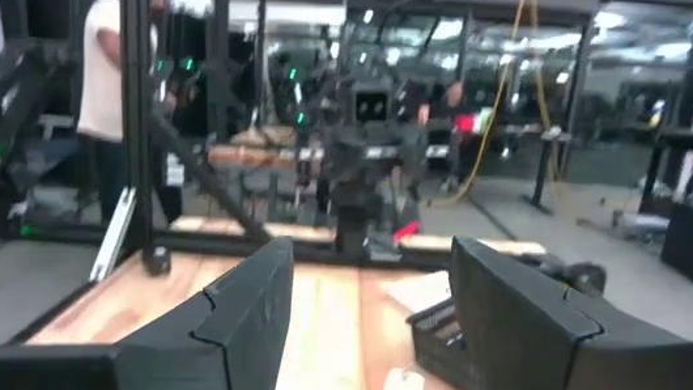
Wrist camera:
[INFO] the spot at pixel 535,193 camera depth: 4.56 metres
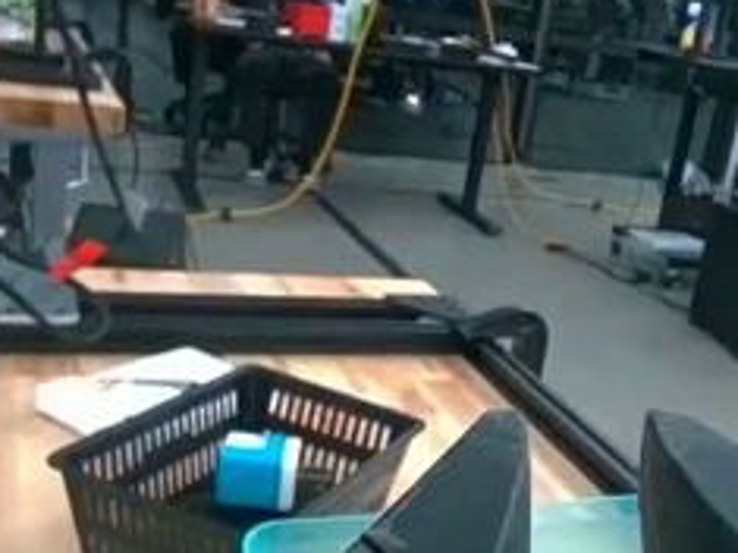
[INFO] the spot at pixel 463,274 camera depth: 3.86 metres
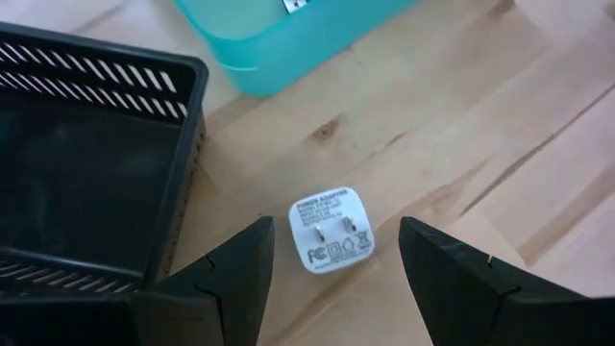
[INFO] the spot at pixel 151,210 camera depth: 0.20 metres
